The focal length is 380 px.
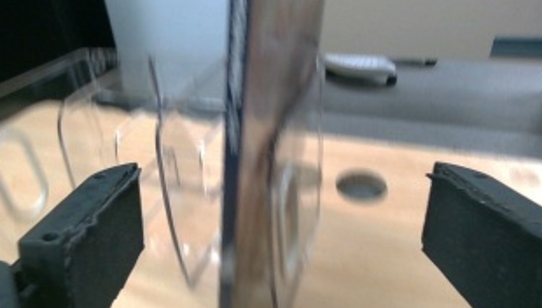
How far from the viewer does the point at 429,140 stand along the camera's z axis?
57.20 inches

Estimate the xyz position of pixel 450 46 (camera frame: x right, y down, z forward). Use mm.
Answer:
(583, -351, 1273)

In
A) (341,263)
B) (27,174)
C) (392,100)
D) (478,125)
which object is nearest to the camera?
(341,263)

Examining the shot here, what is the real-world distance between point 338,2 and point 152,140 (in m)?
1.043

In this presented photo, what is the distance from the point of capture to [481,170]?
0.391 m

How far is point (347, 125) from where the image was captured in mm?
1581

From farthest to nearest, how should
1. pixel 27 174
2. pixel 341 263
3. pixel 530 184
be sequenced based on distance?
pixel 27 174, pixel 530 184, pixel 341 263

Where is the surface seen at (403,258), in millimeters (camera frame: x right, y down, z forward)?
(104, 82, 304)

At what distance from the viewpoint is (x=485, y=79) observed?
1.809m

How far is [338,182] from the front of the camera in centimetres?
38.9

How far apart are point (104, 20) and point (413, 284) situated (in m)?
1.669

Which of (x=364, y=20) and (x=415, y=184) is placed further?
(x=364, y=20)

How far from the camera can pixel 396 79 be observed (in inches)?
71.74

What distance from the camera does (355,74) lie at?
1801 millimetres

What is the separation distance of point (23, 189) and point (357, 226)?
0.363 metres

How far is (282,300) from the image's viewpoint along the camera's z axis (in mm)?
269

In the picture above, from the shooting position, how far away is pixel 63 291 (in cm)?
6.2

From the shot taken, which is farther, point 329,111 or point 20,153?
point 329,111

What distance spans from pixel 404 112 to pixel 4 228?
1.530 m

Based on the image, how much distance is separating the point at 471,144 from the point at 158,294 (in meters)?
1.399

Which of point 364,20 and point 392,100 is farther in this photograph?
point 392,100

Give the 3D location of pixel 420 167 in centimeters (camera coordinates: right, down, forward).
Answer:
(15.4, 1.4, 40.1)

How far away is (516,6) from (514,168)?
1006mm
